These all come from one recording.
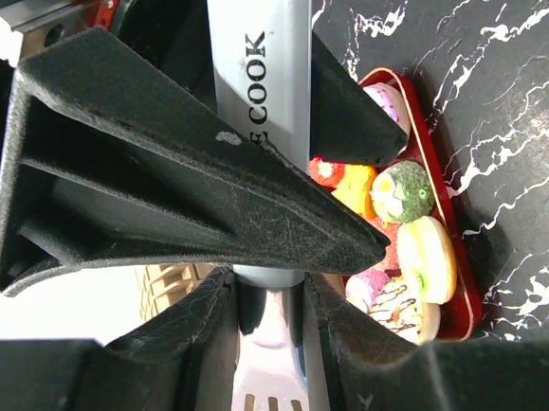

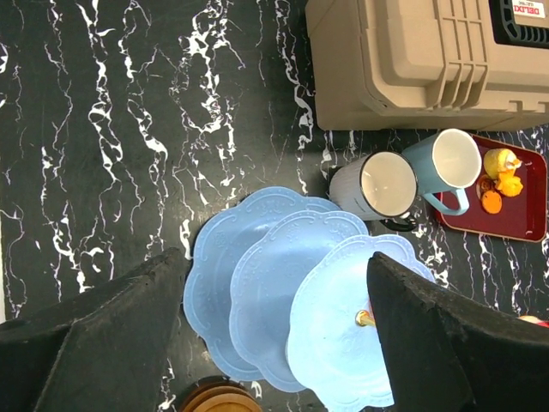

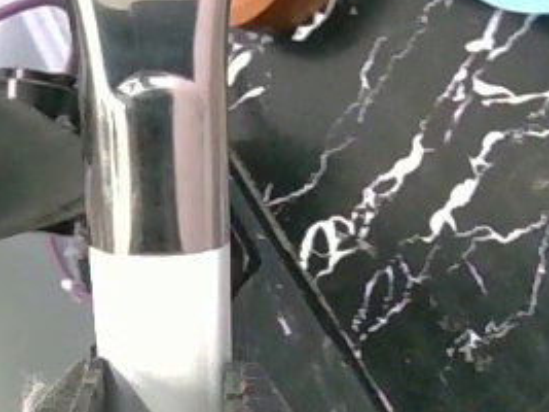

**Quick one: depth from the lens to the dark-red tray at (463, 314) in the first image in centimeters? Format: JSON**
{"result_cm": 32.7}

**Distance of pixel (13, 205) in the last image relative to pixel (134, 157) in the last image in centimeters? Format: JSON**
{"result_cm": 9.9}

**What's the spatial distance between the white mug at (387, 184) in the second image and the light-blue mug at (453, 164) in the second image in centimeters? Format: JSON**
{"result_cm": 10.1}

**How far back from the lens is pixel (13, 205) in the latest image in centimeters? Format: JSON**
{"result_cm": 21.8}

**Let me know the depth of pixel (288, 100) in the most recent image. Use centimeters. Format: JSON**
{"result_cm": 48.8}

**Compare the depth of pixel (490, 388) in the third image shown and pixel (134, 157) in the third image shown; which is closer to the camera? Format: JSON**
{"result": "pixel (134, 157) in the third image shown"}

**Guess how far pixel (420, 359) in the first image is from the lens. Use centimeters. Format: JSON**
{"result_cm": 3.8}

